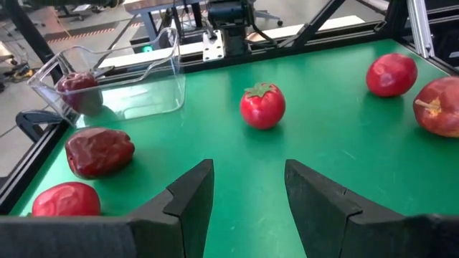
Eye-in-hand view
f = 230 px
Does moving the bright red tomato-like fruit at x=69, y=199 a short way to the right in the image take it farther from the dark apple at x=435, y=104?
No
When the gripper slides sideways to push the bright red tomato-like fruit at x=69, y=199, which side of the gripper trails, left or right, from the camera's view?
Right
Which word, right or left, makes 'the dark apple is not to the ___ of the gripper' false from the camera's view?
Right
